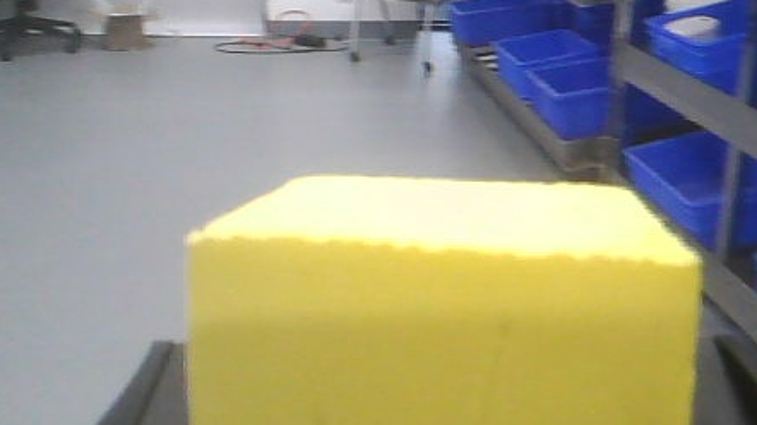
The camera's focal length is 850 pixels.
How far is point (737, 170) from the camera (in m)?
1.93
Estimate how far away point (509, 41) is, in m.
3.31
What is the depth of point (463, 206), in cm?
8.7
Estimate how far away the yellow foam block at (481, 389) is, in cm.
7.7
